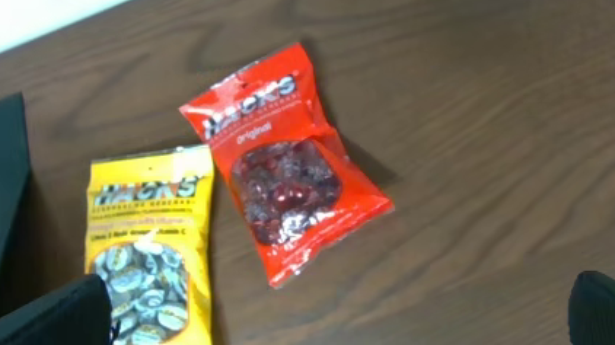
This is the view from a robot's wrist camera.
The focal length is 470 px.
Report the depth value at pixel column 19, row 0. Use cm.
44.2 centimetres
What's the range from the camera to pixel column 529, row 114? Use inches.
14.4 inches
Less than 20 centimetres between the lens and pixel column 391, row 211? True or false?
False
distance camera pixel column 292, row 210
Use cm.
35.7 centimetres
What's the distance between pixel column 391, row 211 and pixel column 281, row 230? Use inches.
3.4 inches
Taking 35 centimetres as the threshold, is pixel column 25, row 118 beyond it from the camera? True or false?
True
